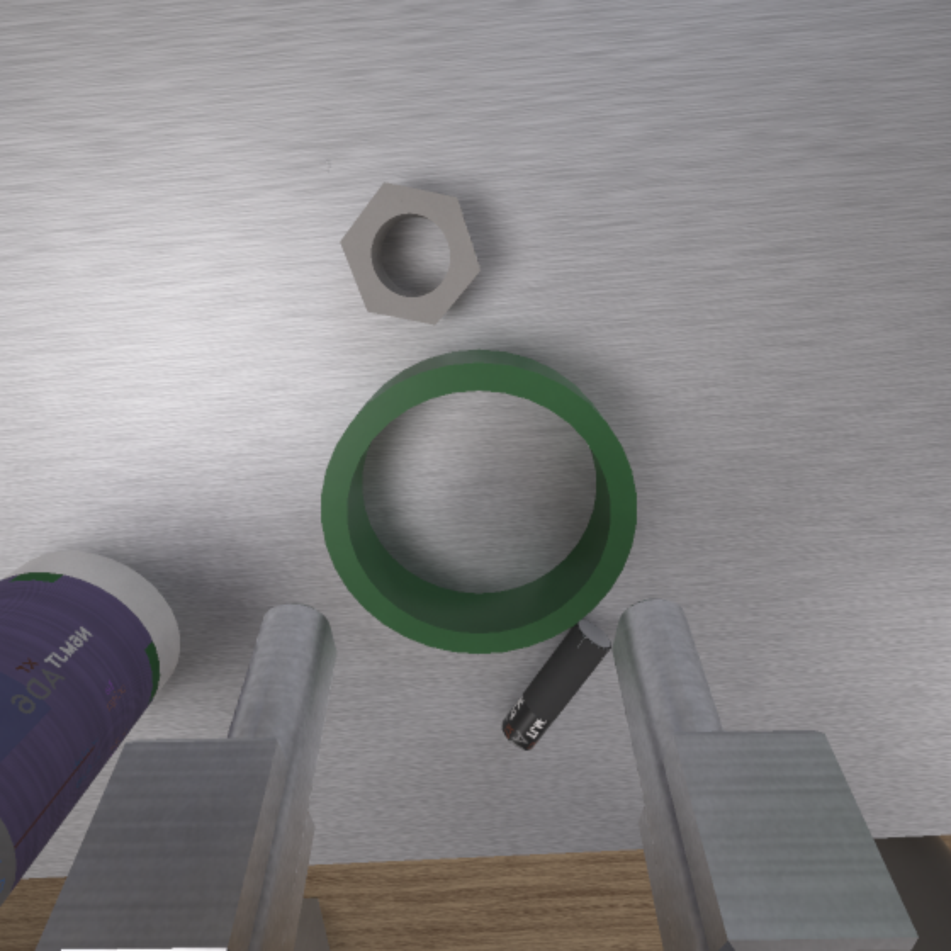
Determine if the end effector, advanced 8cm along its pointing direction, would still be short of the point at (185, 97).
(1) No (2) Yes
2
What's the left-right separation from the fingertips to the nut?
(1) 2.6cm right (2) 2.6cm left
2
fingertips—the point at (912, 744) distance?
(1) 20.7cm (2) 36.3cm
1
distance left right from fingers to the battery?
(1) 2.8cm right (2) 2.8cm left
1
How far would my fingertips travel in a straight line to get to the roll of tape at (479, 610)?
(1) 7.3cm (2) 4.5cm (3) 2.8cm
1
